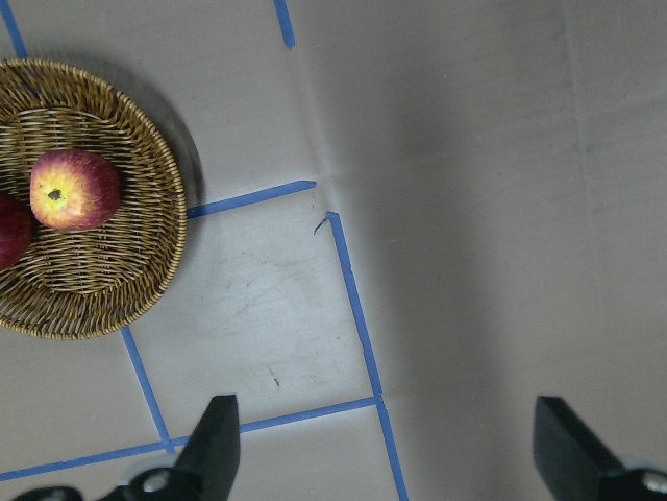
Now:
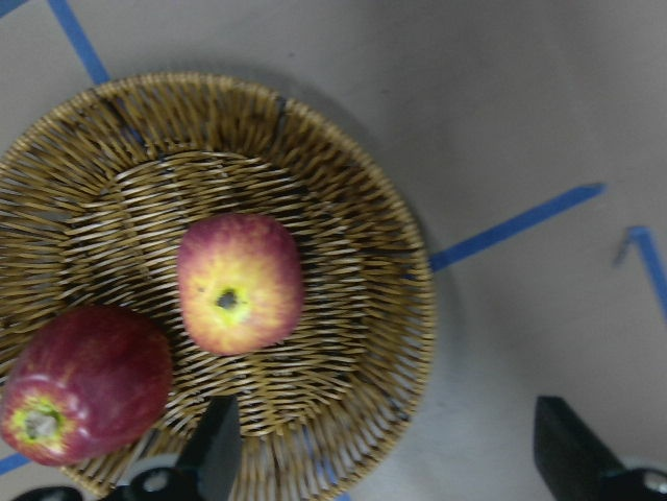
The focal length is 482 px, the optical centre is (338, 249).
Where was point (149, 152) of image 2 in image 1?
[41, 103]
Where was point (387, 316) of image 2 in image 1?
[166, 232]
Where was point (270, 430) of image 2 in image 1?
[90, 292]
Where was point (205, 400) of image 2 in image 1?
[51, 264]
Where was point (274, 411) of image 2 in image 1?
[95, 280]
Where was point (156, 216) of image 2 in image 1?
[40, 142]
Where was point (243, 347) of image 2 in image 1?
[60, 223]
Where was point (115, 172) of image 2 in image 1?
[18, 110]
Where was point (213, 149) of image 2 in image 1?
[80, 109]
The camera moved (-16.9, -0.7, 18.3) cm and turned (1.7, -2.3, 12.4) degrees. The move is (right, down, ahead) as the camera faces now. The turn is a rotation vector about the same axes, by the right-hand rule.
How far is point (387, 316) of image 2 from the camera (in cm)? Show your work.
Match in image 1: (166, 232)
Lens distortion: small
Corrected for the turn = (166, 232) rotated by (-1.7, 2.3, -12.4) degrees = (189, 281)
Parallax in x = 189 − 387 = -198 px
Pixels from centre = 189 − 338 = -149 px
Depth = (focal length × move right − pixels from centre × move ahead) / parallax = (482 × (-16.9) − (-149) × 18.3) / (-198) = (-8145.8 − (-2726.7)) / (-198) = -5419.1 / (-198) = 27.4 cm
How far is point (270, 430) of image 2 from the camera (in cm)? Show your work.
Match in image 1: (90, 292)
Lens distortion: small
Corrected for the turn = (90, 292) rotated by (-1.7, 2.3, -12.4) degrees = (129, 355)
Parallax in x = 129 − 270 = -141 px
Pixels from centre = 129 − 338 = -209 px
Depth = (focal length × move right − pixels from centre × move ahead) / parallax = (482 × (-16.9) − (-209) × 18.3) / (-141) = (-8145.8 − (-3824.7)) / (-141) = -4321.1 / (-141) = 30.6 cm
